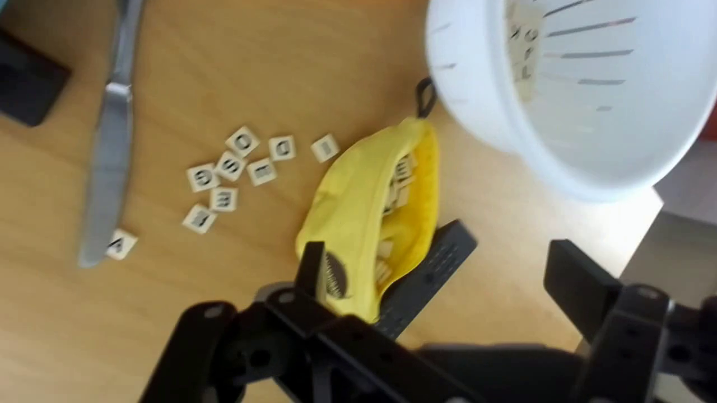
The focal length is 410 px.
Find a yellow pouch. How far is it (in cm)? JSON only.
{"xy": [347, 212], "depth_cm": 34.4}
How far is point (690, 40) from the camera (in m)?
0.352
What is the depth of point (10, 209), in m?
0.272
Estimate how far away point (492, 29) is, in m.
0.233
